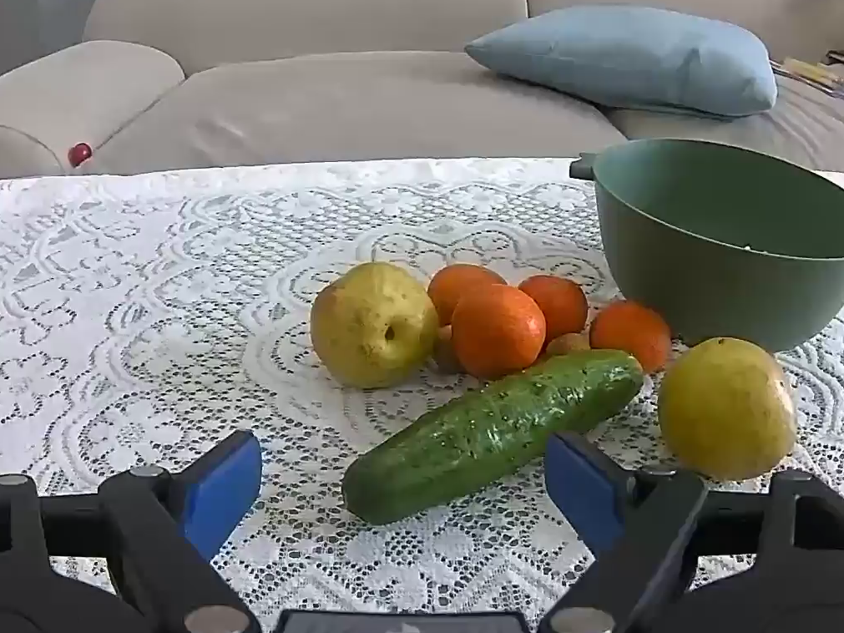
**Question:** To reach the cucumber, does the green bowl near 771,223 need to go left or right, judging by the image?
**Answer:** left

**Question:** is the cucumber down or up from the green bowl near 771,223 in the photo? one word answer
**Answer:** down

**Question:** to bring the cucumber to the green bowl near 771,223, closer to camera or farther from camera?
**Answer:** farther

